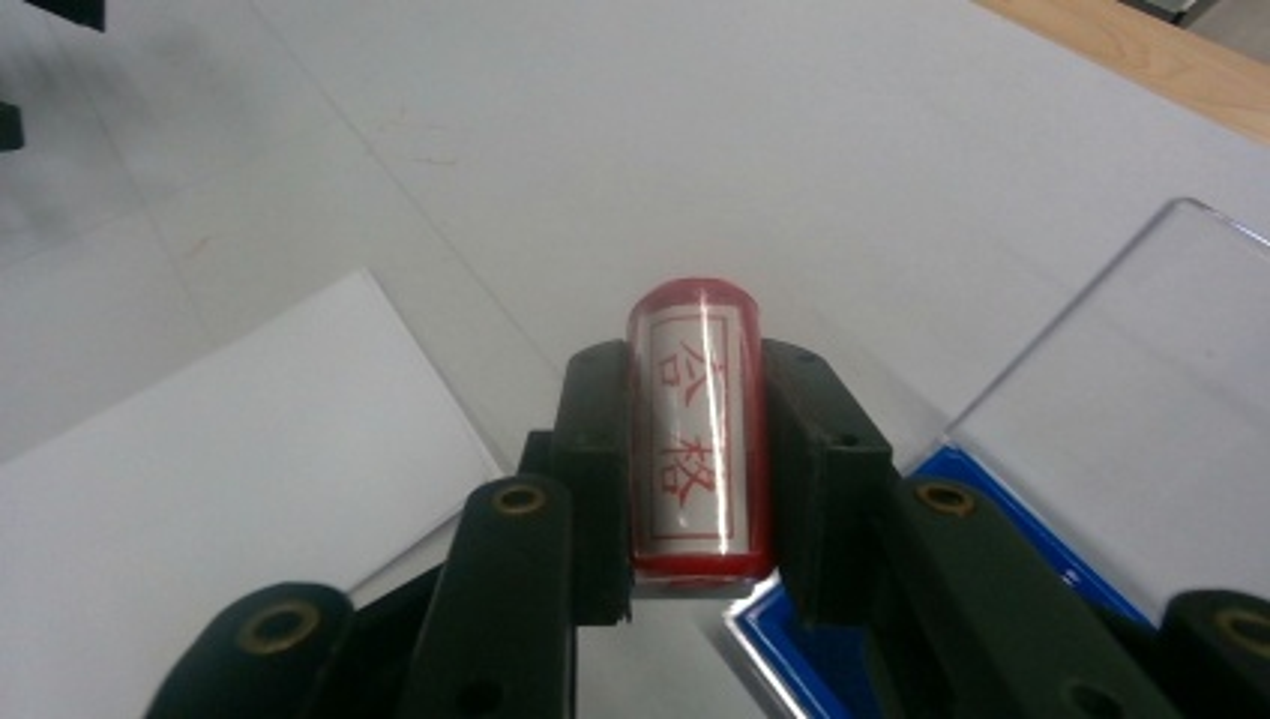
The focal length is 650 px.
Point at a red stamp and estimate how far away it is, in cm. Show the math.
Position in the image: (699, 435)
Edge pixels: (692, 279), (704, 587)
Size in pixels = √((704 − 692)² + (587 − 279)²) = 308 px
True size ≈ 4.5 cm
Depth = focal length × true size / size in pixels = 650 × 4.5 / 308 = 9.5 cm
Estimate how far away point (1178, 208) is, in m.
0.26
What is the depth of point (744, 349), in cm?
9.6
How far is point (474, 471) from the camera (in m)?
0.20
